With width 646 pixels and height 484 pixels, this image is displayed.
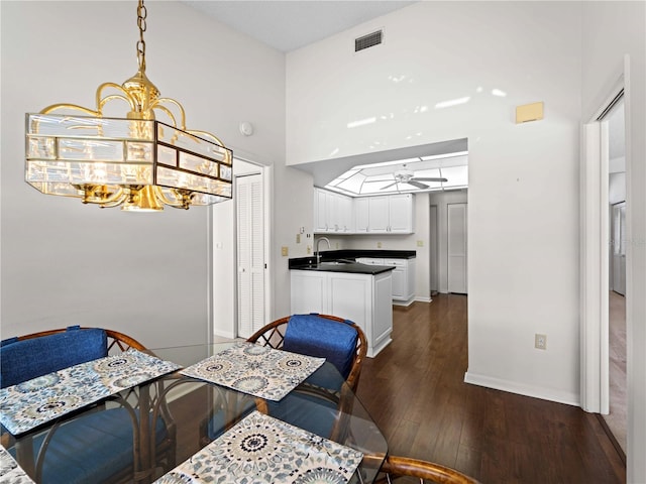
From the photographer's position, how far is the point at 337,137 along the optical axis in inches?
130

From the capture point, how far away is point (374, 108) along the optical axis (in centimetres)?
310

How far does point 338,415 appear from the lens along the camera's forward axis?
1.08m

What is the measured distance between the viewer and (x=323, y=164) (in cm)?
362

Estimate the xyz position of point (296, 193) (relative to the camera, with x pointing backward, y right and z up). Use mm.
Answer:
(-3814, -334, 611)

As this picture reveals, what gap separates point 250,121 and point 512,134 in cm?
243

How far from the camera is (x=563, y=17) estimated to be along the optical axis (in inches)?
90.9

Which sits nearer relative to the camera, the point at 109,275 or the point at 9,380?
the point at 9,380

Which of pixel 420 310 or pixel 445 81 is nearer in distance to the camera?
pixel 445 81

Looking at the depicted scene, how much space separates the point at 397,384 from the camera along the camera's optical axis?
2666mm

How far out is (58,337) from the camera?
1.51m

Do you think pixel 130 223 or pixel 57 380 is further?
pixel 130 223

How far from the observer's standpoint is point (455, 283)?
21.6 feet

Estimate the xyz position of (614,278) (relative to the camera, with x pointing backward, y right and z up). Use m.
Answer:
(-2.27, 2.16, -0.27)

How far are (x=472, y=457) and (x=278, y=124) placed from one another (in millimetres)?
3450

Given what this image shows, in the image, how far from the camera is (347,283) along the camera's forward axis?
3.45 metres

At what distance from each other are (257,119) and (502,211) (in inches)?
99.8

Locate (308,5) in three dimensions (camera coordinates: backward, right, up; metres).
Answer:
(-2.85, -0.14, 2.21)

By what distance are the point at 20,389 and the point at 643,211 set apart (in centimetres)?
257

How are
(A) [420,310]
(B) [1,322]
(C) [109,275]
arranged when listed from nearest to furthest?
(B) [1,322] < (C) [109,275] < (A) [420,310]

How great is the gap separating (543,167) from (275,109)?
271 cm

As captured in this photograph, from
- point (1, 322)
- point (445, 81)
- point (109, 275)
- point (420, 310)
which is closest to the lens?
point (1, 322)

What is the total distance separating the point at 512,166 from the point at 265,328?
2316 millimetres
